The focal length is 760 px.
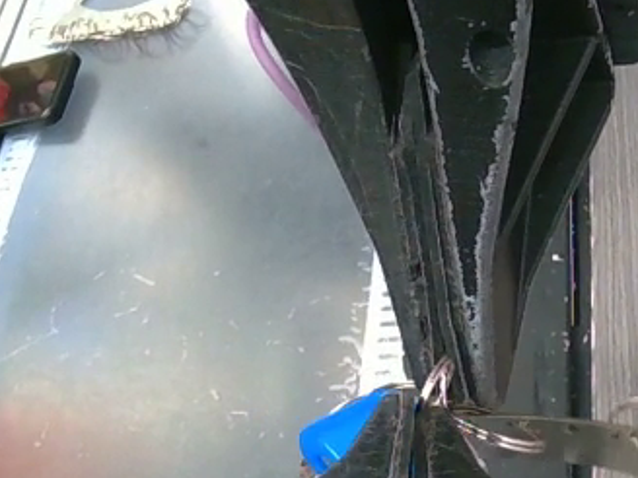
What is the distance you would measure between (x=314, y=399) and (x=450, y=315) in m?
0.334

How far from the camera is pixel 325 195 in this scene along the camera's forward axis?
553 mm

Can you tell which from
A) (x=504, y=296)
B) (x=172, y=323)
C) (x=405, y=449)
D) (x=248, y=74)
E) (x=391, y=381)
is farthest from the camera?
(x=248, y=74)

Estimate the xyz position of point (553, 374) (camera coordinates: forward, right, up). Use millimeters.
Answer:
(416, 133, -77)

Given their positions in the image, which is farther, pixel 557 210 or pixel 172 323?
pixel 172 323

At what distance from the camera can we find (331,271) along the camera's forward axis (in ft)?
1.697

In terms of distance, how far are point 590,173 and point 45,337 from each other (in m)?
0.411

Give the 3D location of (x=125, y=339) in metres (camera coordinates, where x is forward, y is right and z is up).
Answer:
(0.563, -0.136, -0.073)

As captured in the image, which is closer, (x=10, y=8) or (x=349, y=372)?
(x=349, y=372)

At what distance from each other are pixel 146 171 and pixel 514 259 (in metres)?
0.518

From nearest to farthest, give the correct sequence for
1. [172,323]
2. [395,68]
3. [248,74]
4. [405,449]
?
1. [405,449]
2. [395,68]
3. [172,323]
4. [248,74]

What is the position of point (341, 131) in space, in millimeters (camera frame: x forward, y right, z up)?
(139, 4, 19)

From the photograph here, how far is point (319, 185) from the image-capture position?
561 millimetres

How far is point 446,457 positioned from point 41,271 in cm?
58.0

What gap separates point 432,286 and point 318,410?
0.333 meters

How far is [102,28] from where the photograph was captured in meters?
0.759

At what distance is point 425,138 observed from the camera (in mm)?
134

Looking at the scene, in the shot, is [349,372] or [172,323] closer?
[349,372]

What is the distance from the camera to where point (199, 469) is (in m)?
0.481

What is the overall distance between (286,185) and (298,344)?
0.132 meters

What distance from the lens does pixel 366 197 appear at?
5.69 inches

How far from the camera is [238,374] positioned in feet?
1.658

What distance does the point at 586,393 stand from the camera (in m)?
0.406
